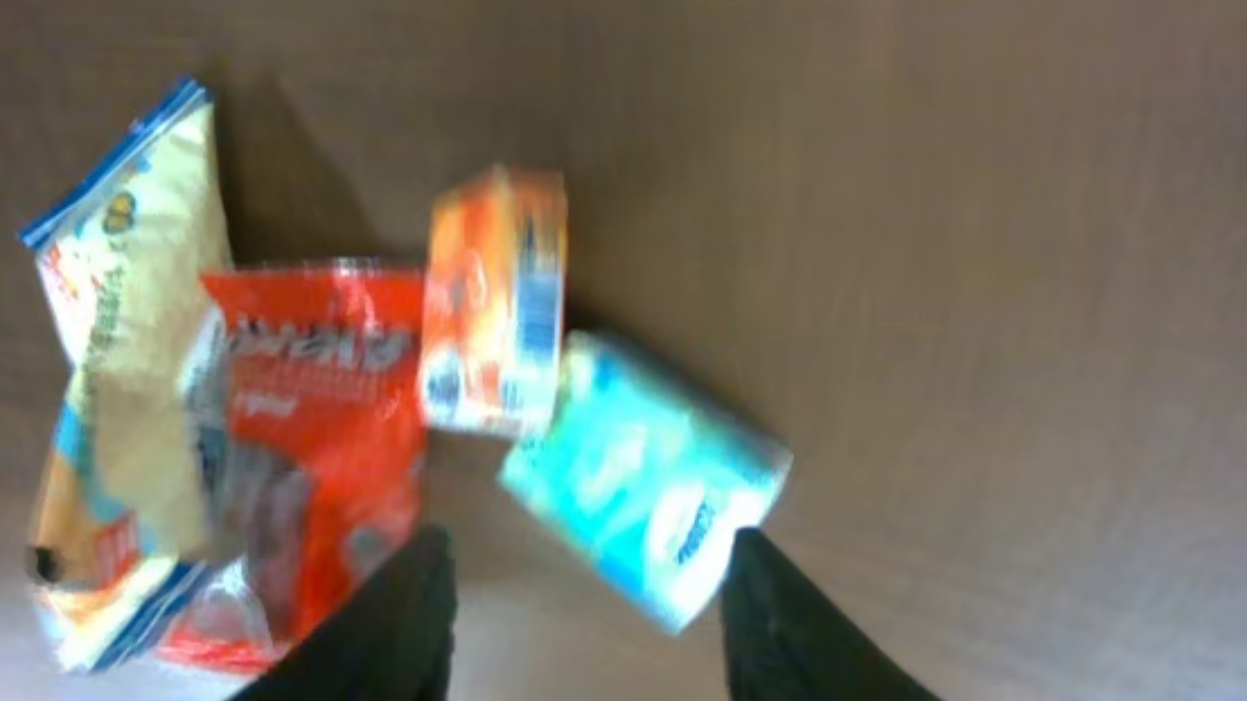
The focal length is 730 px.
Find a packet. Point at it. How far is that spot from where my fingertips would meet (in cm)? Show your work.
Where the fingertips would meet: pixel (582, 563), depth ≈ 9.5 cm
Packet: pixel (497, 219), depth ≈ 22.0 cm
Forward = object depth - fingertip depth = 22.0 - 9.5 = 12.5 cm
Right of the fingertips ≈ -2.6 cm
Down from the fingertips ≈ -5.7 cm
Straight-line distance = sqrt(forward^2 + right^2 + down^2) = sqrt(12.5^2 + (-2.6)^2 + (-5.7)^2) = 14.0 cm
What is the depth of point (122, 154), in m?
0.300
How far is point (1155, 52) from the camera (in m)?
0.191
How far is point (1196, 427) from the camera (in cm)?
18.4
